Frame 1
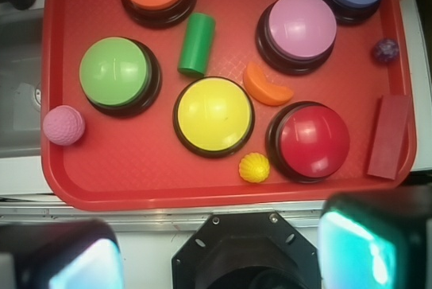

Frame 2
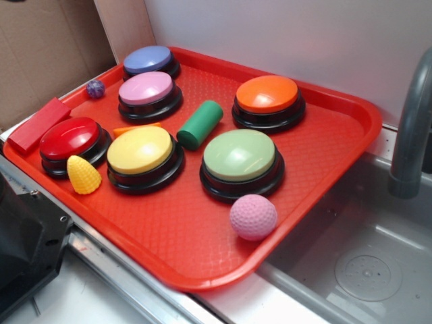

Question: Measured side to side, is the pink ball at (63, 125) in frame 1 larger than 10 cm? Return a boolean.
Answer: false

